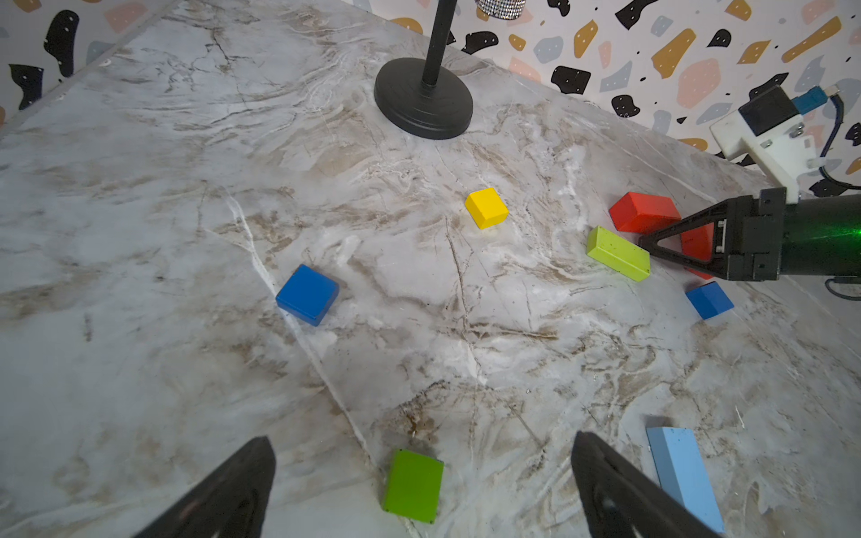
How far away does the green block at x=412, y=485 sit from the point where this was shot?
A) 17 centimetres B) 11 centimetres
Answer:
A)
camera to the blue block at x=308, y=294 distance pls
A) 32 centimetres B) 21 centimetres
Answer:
B)
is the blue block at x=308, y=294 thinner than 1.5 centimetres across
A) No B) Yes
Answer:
A)
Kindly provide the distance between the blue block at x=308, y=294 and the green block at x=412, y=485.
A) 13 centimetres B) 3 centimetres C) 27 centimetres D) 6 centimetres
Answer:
A)
